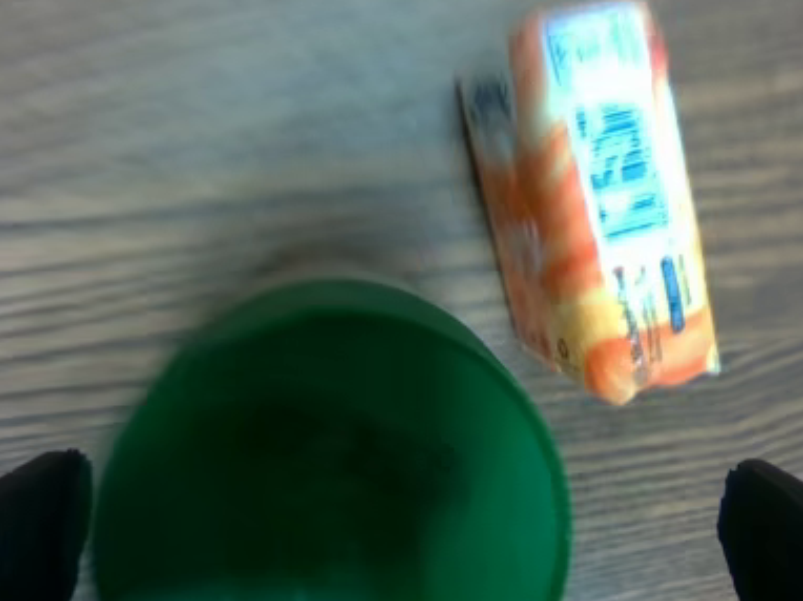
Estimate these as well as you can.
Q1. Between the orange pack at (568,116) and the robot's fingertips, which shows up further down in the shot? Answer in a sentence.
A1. The robot's fingertips are further down in the shot.

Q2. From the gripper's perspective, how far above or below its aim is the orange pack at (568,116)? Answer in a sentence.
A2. That's 4.0 cm up, gripper frame.

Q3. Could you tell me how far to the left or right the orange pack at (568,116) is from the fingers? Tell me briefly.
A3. About 2.9 cm to the right.

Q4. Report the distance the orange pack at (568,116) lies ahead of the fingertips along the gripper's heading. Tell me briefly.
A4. Something like 5.3 cm.

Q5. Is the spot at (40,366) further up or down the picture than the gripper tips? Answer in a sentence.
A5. In the picture, the spot at (40,366) appears further up.

